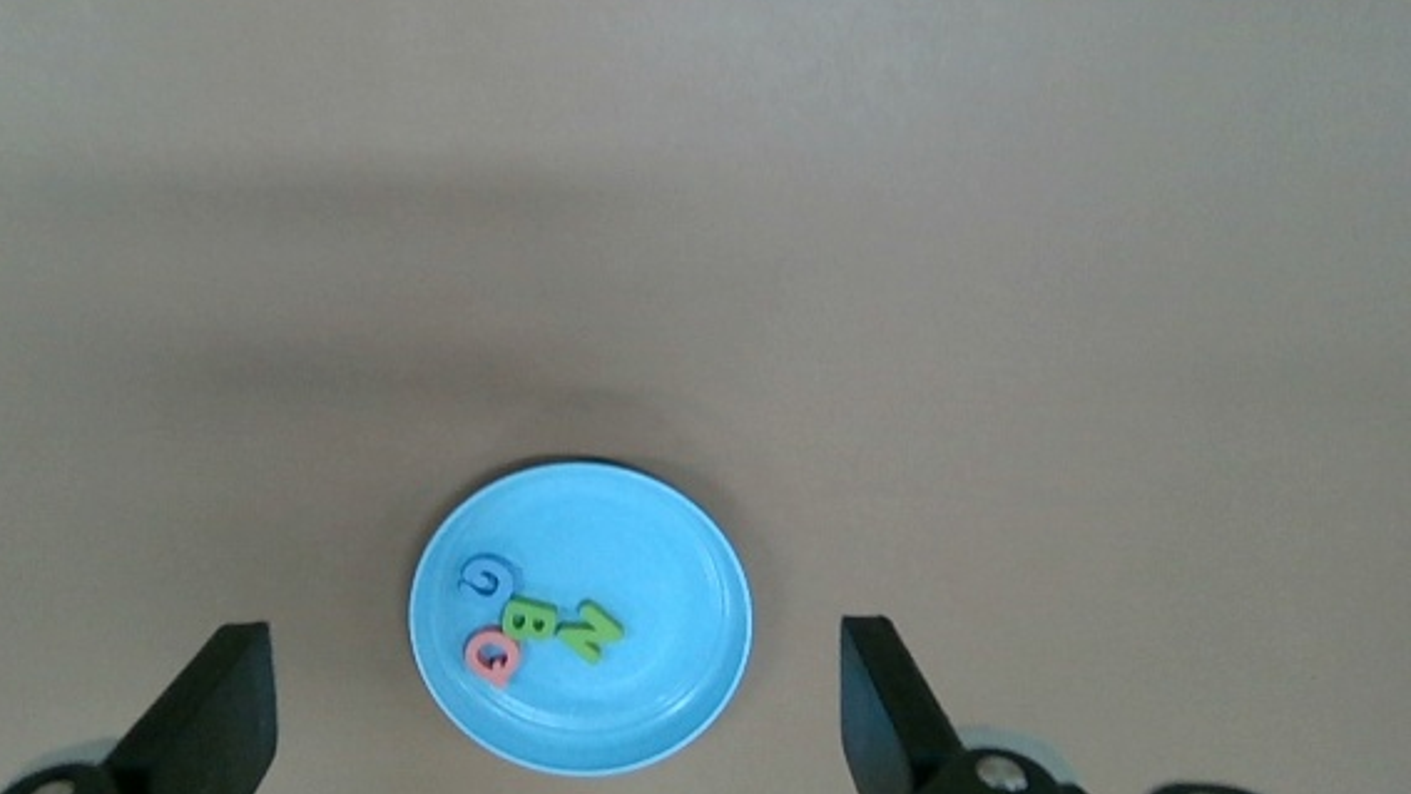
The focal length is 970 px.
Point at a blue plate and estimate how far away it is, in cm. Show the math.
Position in the image: (578, 593)
Edge pixels: (464, 503), (697, 735)
Apparent span = √((697 − 464)² + (735 − 503)²) = 329 px
True span ≈ 19.5 cm
Depth = focal length × true span ÷ apparent span = 970 × 19.5 ÷ 329 = 57.5 cm
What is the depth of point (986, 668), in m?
0.579
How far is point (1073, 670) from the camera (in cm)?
57.8
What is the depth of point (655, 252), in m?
0.535
